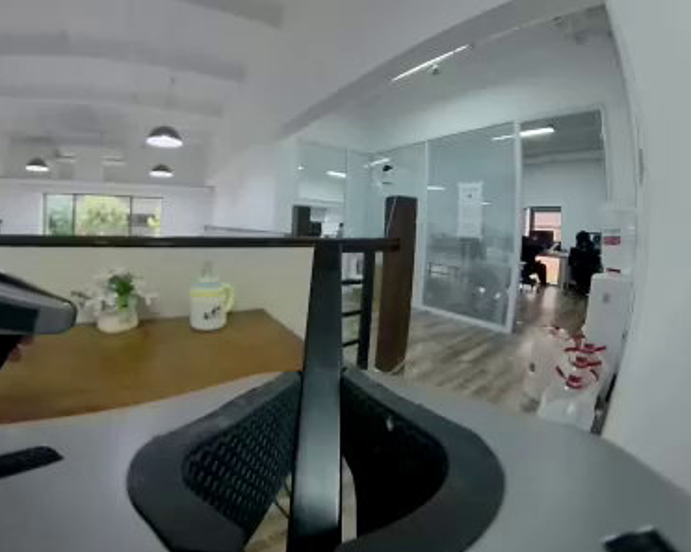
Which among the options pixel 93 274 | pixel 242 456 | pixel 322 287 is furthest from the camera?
pixel 93 274

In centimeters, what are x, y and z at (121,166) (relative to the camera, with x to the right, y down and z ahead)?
(-459.0, -213.2, 441.8)

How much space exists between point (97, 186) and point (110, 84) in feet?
7.174

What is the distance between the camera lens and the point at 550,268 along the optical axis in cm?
530.9

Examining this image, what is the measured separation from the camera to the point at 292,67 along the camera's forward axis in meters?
2.544

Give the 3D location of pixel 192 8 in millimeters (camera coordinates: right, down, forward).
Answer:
(-1761, -3086, 2089)

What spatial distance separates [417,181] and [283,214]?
6.504 ft

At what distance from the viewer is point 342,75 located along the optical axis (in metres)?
1.893

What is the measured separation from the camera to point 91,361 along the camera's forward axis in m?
0.531

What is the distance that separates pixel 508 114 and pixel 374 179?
2326mm

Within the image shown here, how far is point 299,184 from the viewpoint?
13.192 feet

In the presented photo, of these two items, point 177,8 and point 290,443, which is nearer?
point 290,443

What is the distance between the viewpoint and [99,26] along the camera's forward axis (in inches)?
73.04

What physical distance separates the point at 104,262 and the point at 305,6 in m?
3.289

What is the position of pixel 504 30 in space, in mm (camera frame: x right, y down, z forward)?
(884, -1252, 1048)

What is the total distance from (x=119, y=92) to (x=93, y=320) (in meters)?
4.943

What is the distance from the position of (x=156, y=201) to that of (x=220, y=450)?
6291 millimetres

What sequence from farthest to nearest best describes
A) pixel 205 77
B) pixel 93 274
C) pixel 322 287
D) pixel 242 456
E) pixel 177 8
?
1. pixel 205 77
2. pixel 177 8
3. pixel 93 274
4. pixel 322 287
5. pixel 242 456

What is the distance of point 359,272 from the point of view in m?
1.566

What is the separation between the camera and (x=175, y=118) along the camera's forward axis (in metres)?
4.173

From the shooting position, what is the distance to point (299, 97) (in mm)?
2468

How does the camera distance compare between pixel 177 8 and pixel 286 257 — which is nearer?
pixel 286 257
